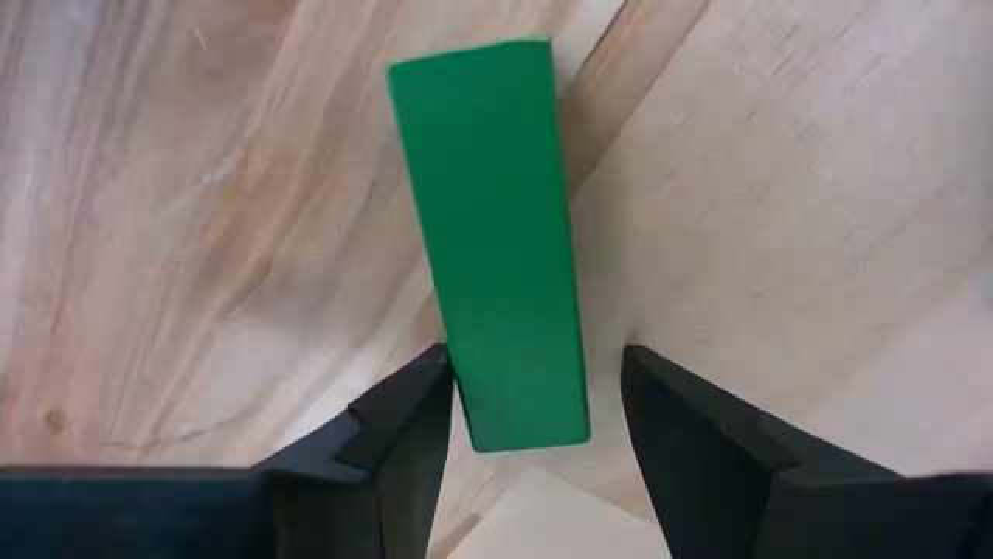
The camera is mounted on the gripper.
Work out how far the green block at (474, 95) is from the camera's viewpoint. 7.4 centimeters.
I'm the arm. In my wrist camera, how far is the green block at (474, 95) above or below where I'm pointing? Up: 5.6 centimeters.
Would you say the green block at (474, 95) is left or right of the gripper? Left.
